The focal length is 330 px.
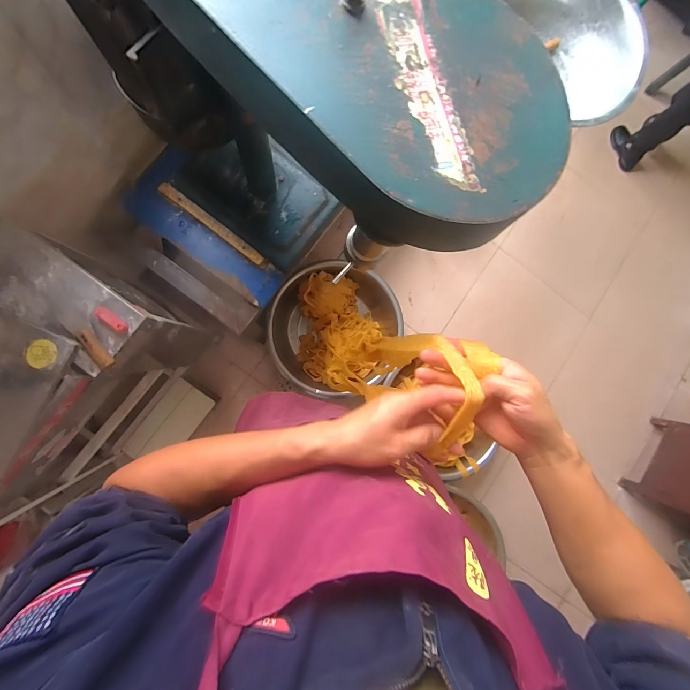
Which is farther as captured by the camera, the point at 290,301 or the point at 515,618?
the point at 290,301

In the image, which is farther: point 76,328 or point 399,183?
point 76,328

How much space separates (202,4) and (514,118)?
327mm

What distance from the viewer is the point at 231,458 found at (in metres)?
0.347

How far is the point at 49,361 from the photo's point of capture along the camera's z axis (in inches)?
24.74

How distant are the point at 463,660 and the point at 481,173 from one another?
391mm

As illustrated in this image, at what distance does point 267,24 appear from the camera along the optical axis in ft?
0.984

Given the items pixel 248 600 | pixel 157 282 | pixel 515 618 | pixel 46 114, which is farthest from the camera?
pixel 157 282

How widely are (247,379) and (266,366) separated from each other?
104 millimetres

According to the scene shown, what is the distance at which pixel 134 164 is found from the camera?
0.899 m

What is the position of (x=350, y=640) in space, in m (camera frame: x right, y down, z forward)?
(0.003, 0.175, 0.206)

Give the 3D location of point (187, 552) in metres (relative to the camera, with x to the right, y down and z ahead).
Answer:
(-0.114, 0.148, 0.243)

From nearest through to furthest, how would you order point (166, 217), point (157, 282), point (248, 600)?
1. point (248, 600)
2. point (166, 217)
3. point (157, 282)

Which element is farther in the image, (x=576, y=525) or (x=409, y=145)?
(x=576, y=525)

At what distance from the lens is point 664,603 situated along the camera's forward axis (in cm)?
33.6

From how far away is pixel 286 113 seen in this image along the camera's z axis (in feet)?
1.031

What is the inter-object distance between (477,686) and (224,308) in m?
0.907

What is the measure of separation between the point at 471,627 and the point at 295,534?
13.3cm

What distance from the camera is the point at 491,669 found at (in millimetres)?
211

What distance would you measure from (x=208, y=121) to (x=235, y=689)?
2.373 ft

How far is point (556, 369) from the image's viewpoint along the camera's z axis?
170.6 centimetres

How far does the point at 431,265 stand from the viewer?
1.557 meters

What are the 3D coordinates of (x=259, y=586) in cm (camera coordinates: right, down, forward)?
(-5.6, 15.8, 22.4)
